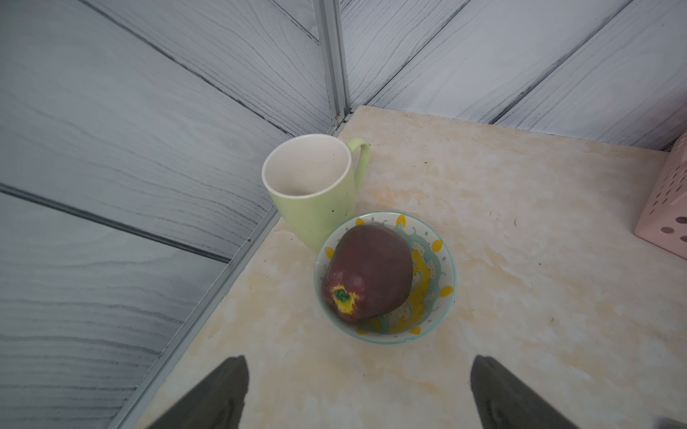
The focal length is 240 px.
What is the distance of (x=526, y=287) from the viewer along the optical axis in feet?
0.761

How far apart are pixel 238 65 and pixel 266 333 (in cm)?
29.2

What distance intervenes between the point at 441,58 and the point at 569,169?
0.232 m

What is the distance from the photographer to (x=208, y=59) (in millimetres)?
262

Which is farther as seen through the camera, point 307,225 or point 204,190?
point 204,190

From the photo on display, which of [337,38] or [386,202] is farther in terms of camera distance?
[337,38]

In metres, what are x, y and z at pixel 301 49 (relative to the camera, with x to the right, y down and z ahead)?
(-0.073, -0.253, 0.378)

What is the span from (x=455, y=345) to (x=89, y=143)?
13.56 inches

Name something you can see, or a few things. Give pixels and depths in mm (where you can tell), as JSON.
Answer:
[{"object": "patterned bowl", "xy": [446, 267], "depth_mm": 198}, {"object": "dark red fruit", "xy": [368, 270], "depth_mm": 173}, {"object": "pale green mug", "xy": [312, 186]}]

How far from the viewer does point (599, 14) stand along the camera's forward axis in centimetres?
27.7

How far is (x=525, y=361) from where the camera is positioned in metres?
0.198

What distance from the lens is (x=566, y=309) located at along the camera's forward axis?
0.218 m

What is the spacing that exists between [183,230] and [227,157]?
0.099 m

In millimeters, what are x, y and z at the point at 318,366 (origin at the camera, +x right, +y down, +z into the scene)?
(-25, 120, 210)

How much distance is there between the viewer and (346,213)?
0.229m

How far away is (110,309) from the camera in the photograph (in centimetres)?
23.4

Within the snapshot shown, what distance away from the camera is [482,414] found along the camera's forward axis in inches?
3.27
